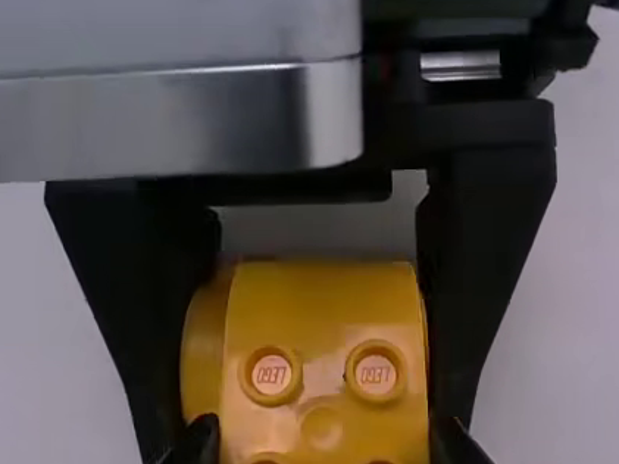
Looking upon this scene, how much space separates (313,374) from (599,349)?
0.105 metres

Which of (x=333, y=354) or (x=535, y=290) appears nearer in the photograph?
(x=333, y=354)

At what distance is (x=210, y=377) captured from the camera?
103 millimetres

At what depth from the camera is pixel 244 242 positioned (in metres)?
0.181

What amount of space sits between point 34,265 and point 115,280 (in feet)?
0.283

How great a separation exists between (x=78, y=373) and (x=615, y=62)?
0.214m

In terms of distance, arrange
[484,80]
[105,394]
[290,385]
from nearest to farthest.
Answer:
[290,385] < [484,80] < [105,394]

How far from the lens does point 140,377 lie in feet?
0.386

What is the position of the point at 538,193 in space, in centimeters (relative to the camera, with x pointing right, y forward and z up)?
(4.1, 10.1, 0.7)

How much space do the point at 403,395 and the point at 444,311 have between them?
0.025 meters

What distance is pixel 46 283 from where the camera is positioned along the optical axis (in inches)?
7.04

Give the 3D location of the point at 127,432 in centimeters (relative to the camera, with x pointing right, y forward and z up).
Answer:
(-4.8, 15.3, -5.3)

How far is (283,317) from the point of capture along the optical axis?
9.4 centimetres

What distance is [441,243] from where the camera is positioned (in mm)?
106

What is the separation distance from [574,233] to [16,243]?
17.7 cm

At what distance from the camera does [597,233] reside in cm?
17.6

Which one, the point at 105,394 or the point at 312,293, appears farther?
the point at 105,394

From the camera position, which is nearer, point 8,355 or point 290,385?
point 290,385

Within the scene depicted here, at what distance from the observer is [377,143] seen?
102 mm

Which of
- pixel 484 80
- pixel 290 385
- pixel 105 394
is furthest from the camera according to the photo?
pixel 105 394

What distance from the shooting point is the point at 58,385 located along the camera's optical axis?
6.35 inches

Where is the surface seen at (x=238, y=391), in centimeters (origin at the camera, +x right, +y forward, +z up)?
(-1.1, 8.9, -2.5)

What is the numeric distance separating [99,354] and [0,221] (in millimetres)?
63
